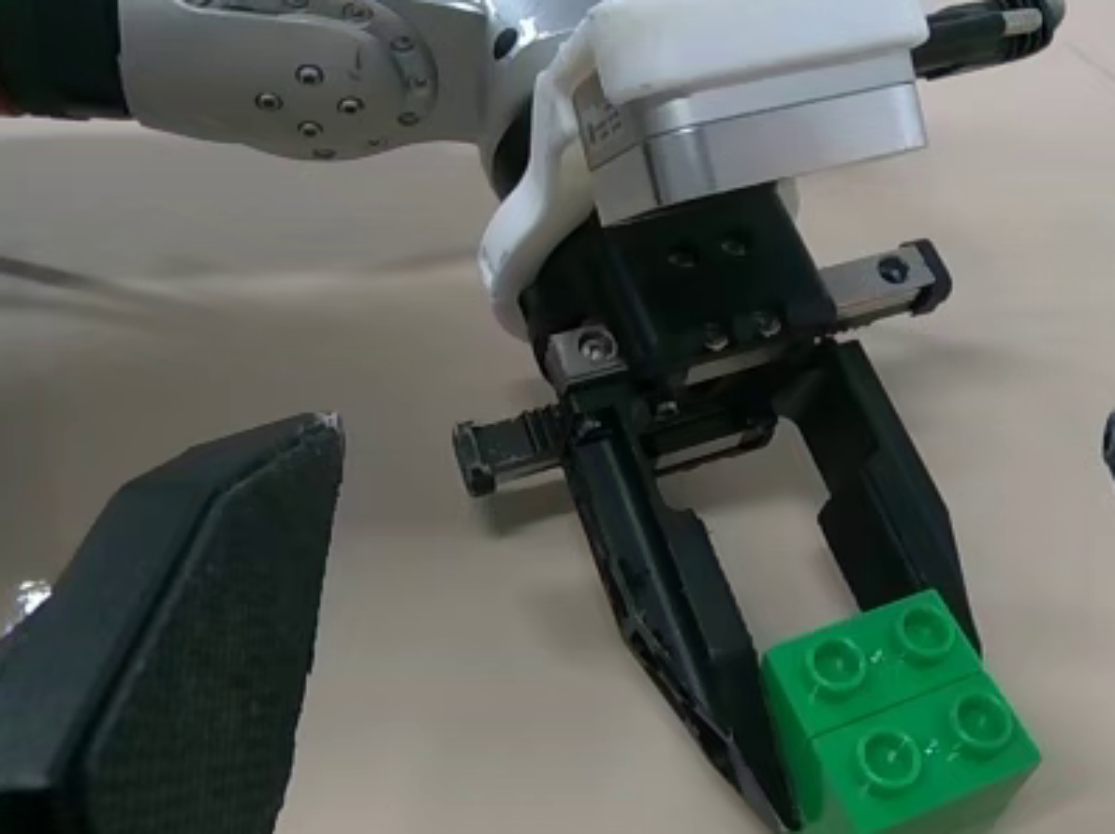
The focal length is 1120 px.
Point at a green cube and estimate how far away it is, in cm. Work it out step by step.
Pixel: (905, 782)
Endpoints: (796, 782), (1002, 694)
Span in pixels = √((1002 − 796)² + (782 − 694)²) = 224 px
Actual span ≈ 3.4 cm
Distance from the camera = focal length × actual span / span in pixels = 1120 × 3.4 / 224 = 17.0 cm
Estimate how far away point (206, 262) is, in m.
0.287
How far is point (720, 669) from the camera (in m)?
0.179
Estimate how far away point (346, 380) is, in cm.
26.0
